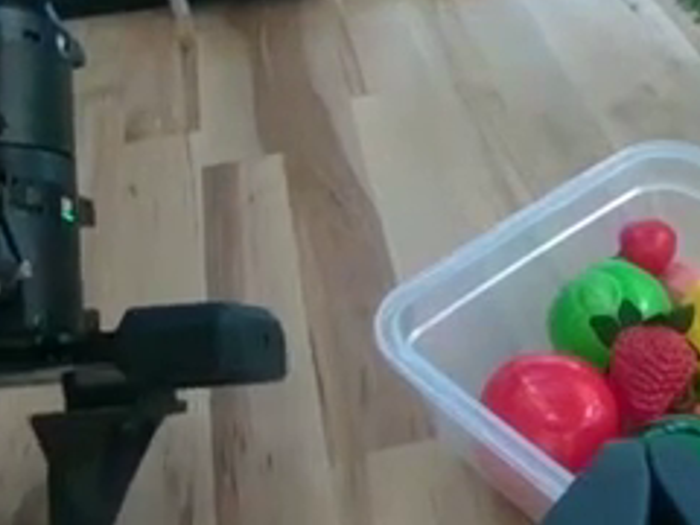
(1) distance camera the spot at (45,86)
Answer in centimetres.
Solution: Looking through the camera, the spot at (45,86) is about 31.4 centimetres away.
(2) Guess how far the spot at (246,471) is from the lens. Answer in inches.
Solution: From the viewpoint of this photo, the spot at (246,471) is 15.2 inches away.
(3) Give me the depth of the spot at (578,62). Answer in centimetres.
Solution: The depth of the spot at (578,62) is 59.8 centimetres.
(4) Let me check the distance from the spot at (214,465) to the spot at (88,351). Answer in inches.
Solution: The 3D distance between the spot at (214,465) and the spot at (88,351) comes to 3.3 inches.
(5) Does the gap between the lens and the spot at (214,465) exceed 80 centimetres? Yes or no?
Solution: No
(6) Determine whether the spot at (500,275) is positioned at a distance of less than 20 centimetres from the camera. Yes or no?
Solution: No
